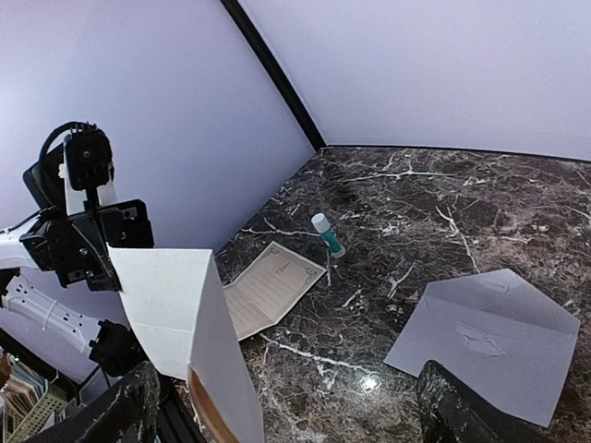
Question: For my depth test, please say which of point x=512, y=28 and point x=430, y=145 is the farther object. Tell me briefly.
Answer: I think point x=430, y=145.

Question: Depth estimate for point x=21, y=339, please. I need it in mm. Tell me briefly.
Answer: Close to 551 mm.

Question: Point x=106, y=317 or point x=329, y=94, farther from camera? Tell me briefly.
Answer: point x=329, y=94

Question: Estimate the real-world distance between point x=106, y=317 and point x=173, y=171. I need it in mm. Tell me briefly.
Answer: I'd say 401 mm.

Question: distance camera point x=173, y=171
I need it in mm. Tell me briefly.
Answer: It's 731 mm away.

